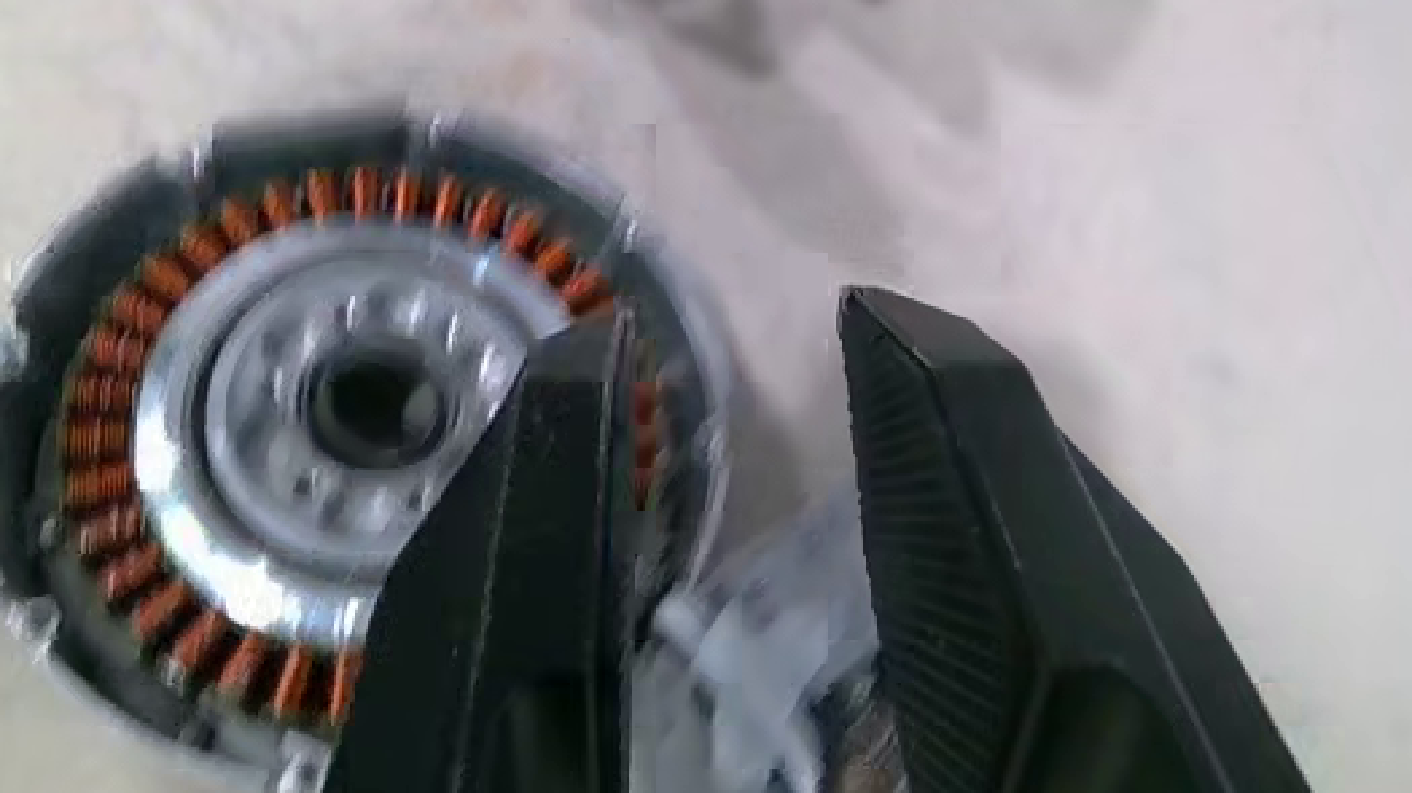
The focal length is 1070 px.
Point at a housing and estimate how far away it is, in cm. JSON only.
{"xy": [345, 428], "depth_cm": 14.0}
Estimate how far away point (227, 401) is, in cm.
13.7
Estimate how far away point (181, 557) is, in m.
0.13
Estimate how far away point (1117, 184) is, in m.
0.21
